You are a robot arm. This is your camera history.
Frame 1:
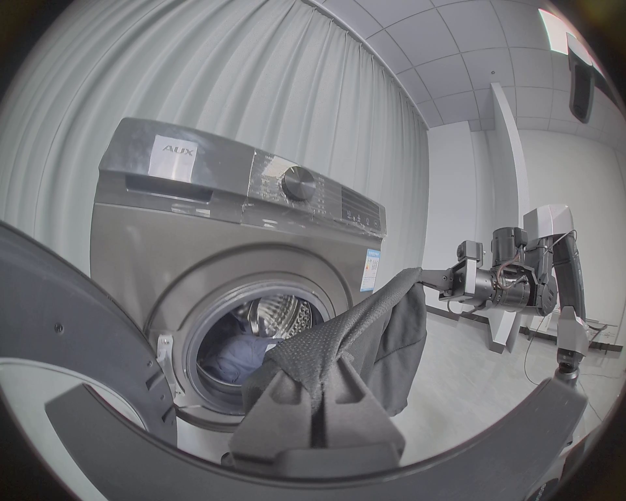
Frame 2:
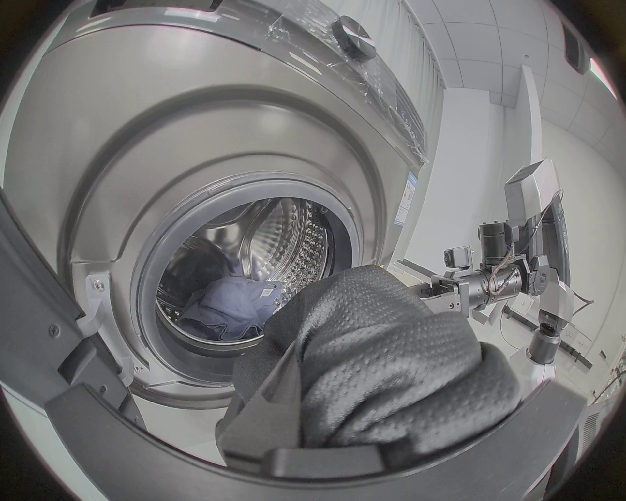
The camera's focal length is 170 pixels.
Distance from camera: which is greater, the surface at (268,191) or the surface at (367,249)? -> surface at (367,249)
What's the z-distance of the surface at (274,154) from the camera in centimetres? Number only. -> 13.9
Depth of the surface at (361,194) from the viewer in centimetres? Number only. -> 23.4
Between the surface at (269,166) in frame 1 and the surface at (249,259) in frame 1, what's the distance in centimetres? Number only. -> 15.3
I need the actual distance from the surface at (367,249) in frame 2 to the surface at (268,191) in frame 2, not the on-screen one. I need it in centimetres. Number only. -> 22.6
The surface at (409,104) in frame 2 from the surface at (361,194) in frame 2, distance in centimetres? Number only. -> 20.6
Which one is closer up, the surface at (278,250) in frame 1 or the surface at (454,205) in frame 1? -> surface at (278,250) in frame 1
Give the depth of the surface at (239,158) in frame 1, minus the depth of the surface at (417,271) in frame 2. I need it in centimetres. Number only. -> -197.4
